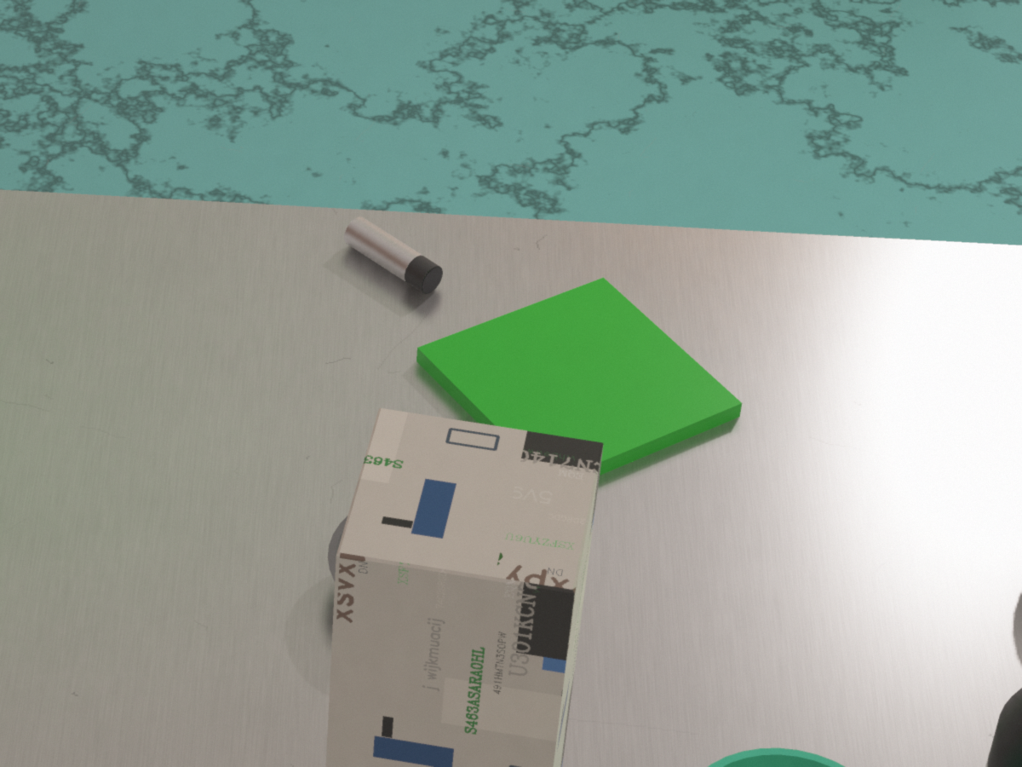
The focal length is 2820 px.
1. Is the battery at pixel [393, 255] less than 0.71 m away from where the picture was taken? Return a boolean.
false
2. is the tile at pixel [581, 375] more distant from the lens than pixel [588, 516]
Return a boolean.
true
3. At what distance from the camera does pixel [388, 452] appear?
Pixel [388, 452] sits about 0.88 m away.
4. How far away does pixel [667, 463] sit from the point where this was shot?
I'd say 1.20 m.
